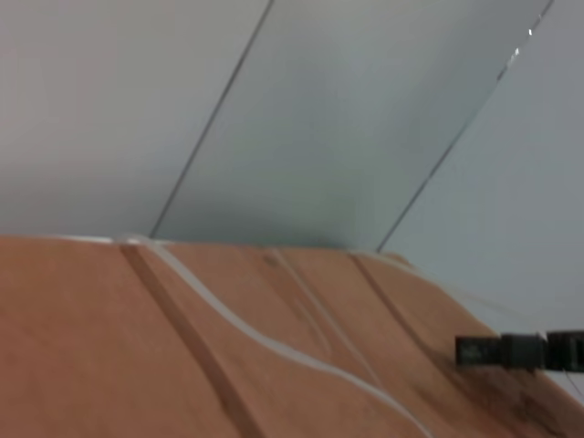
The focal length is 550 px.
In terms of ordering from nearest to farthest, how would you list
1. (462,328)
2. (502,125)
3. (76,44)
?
1. (462,328)
2. (76,44)
3. (502,125)

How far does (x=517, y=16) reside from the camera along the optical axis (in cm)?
77.3

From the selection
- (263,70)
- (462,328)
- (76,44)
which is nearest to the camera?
(462,328)

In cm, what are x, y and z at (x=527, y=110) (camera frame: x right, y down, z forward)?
(33.7, -15.4, 78.2)

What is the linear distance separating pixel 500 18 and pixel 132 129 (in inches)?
20.20

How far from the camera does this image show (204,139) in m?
0.73

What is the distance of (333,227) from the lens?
2.895 ft

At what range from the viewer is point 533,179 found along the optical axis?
774mm

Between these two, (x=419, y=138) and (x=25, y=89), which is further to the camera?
(x=419, y=138)

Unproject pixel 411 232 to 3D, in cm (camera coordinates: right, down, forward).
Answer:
(20.2, 1.8, 89.9)

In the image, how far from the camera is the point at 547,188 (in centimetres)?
76.2

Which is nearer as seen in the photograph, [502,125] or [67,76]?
[67,76]

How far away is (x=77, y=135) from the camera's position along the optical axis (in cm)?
65.5

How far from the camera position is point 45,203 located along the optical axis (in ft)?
2.25

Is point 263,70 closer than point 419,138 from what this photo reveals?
Yes

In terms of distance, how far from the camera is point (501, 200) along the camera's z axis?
80.3cm

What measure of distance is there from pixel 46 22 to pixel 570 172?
26.00 inches

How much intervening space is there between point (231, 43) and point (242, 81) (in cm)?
5.0

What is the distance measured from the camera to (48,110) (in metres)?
0.63

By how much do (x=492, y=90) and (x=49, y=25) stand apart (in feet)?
1.95

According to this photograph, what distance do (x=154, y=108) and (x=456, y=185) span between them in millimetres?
461

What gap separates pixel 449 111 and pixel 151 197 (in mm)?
450

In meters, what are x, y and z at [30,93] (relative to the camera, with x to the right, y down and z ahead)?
(-0.278, -0.139, 0.611)
